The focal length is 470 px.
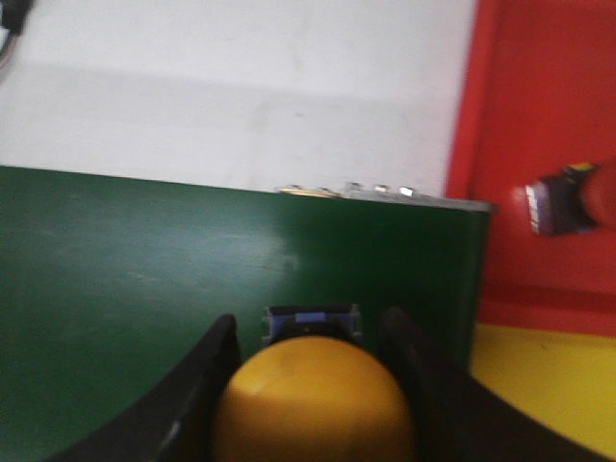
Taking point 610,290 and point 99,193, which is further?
point 610,290

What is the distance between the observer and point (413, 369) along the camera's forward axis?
0.085 metres

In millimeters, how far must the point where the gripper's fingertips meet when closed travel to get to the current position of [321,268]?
123

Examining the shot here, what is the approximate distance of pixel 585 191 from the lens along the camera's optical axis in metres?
0.236

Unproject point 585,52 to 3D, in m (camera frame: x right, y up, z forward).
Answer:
(0.184, 0.109, 0.313)

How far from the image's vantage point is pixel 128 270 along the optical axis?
23.9 centimetres

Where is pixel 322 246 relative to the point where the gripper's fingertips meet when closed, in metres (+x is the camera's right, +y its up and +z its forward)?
(0.006, 0.018, 0.122)

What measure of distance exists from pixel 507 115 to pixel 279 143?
14.9 cm

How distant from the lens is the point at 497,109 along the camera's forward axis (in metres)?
0.310

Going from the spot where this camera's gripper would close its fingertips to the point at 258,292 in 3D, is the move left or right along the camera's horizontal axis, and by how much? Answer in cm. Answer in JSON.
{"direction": "left", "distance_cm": 2.6}

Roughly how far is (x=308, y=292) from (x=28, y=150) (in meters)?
0.214

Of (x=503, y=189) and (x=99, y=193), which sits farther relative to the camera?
(x=503, y=189)

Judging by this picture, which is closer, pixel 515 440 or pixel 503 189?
pixel 515 440

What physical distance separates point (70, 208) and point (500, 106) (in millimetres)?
264

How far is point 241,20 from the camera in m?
0.317

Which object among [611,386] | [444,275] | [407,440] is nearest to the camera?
[407,440]

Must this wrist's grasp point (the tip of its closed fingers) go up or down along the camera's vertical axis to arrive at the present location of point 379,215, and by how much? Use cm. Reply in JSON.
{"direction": "up", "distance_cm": 3.4}

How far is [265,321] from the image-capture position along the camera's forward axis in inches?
4.59

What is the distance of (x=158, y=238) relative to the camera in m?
0.240

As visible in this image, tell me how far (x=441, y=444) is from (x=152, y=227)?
198mm

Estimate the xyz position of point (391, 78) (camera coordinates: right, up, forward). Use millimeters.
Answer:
(57, 93, 314)

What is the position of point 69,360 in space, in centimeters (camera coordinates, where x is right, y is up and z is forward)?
(-11.7, -7.0, 23.8)

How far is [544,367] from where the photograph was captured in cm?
30.0

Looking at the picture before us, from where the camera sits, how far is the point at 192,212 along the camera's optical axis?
24.0cm

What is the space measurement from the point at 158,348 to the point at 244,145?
0.459ft

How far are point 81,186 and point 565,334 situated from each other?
11.59 inches

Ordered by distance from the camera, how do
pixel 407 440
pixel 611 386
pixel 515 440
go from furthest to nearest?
pixel 611 386 → pixel 407 440 → pixel 515 440
